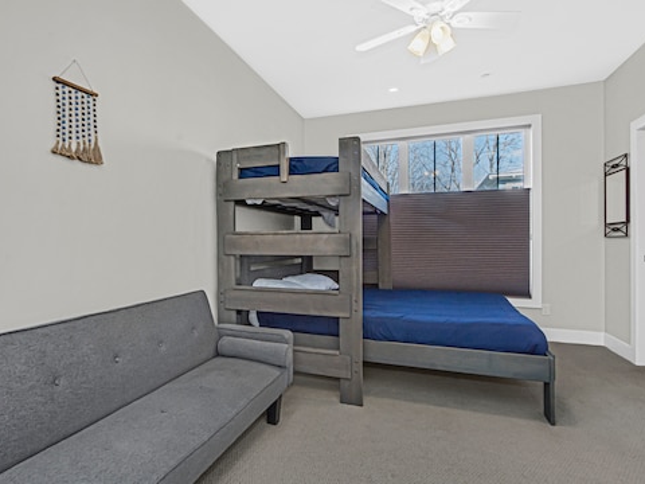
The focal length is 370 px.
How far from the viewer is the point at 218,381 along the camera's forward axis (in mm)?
1854

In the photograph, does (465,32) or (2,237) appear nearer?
(2,237)

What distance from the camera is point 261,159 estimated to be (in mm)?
2602

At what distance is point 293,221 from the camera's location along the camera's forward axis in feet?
15.2

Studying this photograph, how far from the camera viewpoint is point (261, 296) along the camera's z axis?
8.68ft

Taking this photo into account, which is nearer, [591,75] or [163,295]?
[163,295]

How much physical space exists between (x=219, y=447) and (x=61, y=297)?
976 millimetres

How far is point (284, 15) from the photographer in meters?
2.67

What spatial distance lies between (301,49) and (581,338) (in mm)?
4151

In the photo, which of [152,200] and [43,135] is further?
[152,200]

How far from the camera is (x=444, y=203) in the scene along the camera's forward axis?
468 cm

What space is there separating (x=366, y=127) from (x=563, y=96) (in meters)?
2.12

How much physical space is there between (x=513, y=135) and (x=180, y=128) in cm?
384

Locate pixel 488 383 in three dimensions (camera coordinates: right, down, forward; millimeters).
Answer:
(1298, 1127, 3081)

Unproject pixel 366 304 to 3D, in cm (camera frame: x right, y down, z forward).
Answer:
(36, 53, 319)

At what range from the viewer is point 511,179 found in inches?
180

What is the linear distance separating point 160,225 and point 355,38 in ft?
7.13

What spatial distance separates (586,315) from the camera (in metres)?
4.28

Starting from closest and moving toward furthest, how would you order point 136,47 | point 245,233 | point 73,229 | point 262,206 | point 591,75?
point 73,229, point 136,47, point 245,233, point 262,206, point 591,75

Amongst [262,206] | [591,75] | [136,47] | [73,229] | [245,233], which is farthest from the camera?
[591,75]

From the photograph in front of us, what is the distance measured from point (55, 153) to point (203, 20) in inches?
69.0

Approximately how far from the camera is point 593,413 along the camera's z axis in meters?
2.60

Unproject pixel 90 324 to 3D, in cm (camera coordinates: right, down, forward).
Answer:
(-104, 37, 155)
